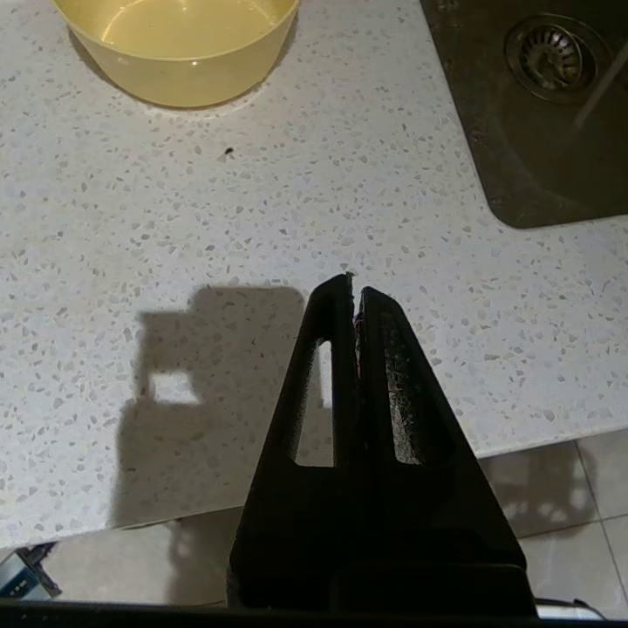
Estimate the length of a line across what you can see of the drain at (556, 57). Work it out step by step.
Actual size ≈ 5.3 cm
Endpoints: (510, 30), (594, 79)
Size in the image = √((594 - 510)² + (79 - 30)²) = 97 px
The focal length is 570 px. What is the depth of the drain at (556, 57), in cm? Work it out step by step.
Depth = focal length × actual size / size in the image = 570 × 5.3 / 97 = 31.1 cm
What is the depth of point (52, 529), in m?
0.225
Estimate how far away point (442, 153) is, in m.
0.288
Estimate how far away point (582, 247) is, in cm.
27.4
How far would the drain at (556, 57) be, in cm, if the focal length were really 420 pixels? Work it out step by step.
Depth = focal length × actual size / size in the image = 420 × 5.3 / 97 = 22.9 cm
